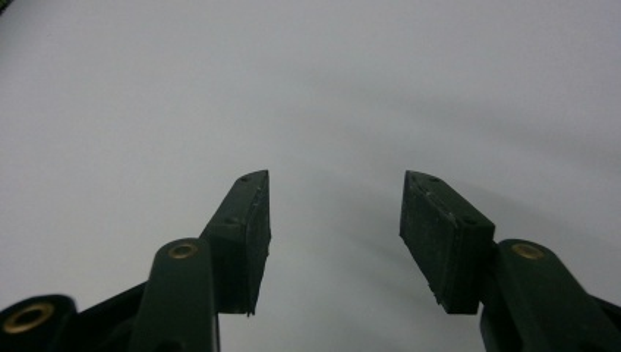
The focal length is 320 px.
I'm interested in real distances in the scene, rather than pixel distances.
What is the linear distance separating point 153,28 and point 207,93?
0.082 meters

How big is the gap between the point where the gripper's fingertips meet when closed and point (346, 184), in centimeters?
4.3

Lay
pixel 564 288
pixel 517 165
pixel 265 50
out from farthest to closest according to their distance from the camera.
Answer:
pixel 265 50, pixel 517 165, pixel 564 288

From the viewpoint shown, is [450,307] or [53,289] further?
[53,289]

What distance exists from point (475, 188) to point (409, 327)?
0.215 ft

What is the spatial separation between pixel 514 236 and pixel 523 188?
2.2 centimetres

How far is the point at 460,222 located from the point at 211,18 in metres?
0.213

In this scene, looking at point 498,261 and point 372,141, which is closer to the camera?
point 498,261

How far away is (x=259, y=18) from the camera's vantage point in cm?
20.7

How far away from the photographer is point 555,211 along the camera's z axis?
129 mm

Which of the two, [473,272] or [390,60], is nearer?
[473,272]

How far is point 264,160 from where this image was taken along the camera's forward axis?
0.170m

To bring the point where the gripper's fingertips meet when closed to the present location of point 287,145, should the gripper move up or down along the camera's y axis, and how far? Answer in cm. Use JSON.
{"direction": "up", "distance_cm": 2.2}

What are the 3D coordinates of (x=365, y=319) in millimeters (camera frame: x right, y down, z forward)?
(23, 60, 133)

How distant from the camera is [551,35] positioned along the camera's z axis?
15.4 centimetres

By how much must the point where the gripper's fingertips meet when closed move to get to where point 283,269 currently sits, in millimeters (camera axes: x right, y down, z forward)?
(-21, 37, 36)

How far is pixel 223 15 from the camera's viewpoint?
0.216 metres

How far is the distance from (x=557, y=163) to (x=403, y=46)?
93 millimetres

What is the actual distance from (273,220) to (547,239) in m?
0.117

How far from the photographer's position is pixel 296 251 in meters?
0.149

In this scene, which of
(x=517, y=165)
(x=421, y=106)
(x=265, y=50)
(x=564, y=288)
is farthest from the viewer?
(x=265, y=50)

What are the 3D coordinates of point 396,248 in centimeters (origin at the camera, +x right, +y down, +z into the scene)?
(3.8, 3.2, 13.9)

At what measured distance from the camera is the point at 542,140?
5.49 inches

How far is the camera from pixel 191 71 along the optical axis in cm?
20.5

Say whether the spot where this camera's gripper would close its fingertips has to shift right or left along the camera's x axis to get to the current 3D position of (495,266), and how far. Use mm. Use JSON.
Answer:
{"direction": "right", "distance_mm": 31}

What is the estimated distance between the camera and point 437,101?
15.7 cm

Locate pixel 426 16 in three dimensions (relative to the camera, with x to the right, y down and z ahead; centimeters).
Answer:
(6.5, -8.8, 17.6)
